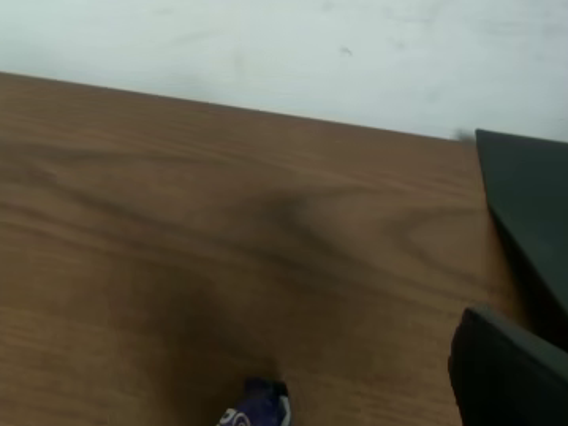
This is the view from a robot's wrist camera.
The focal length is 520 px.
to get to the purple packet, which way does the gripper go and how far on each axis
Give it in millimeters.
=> 27 to the right, then 156 down, then 111 forward
